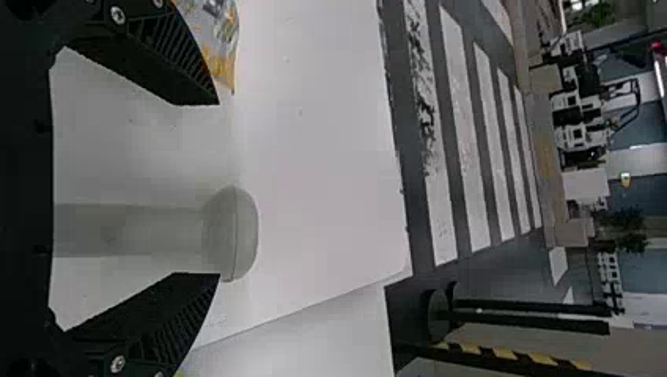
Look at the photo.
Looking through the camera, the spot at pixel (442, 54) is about 117.5 in away.
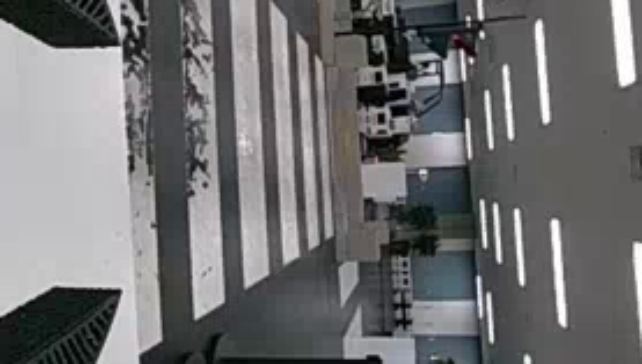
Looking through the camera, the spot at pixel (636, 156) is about 148.3 in away.
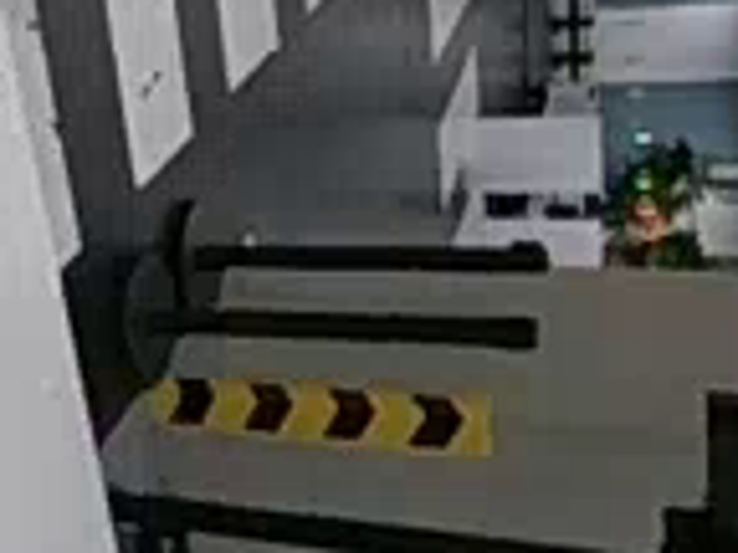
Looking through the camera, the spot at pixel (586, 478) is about 101.8 in away.
